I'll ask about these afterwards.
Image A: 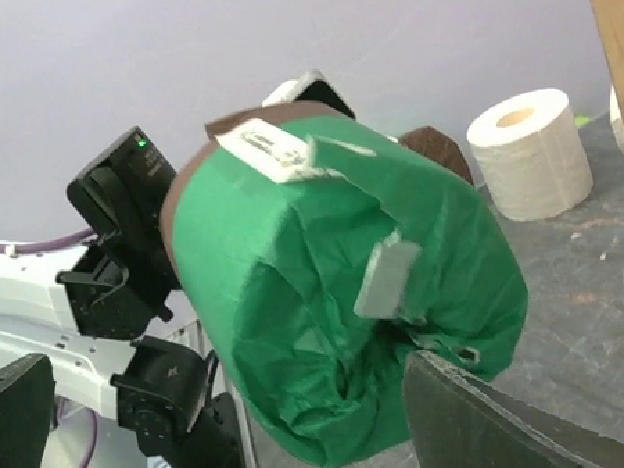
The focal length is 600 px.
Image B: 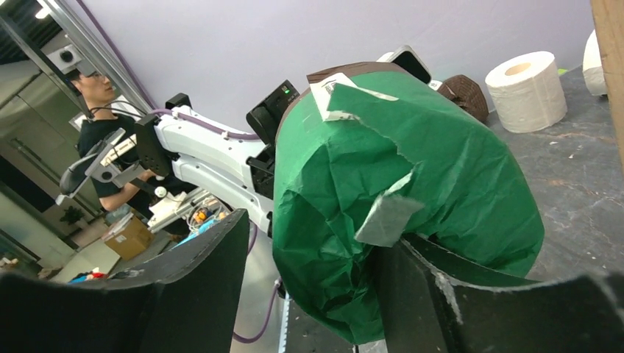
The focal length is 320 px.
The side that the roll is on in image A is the right.
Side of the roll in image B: right.
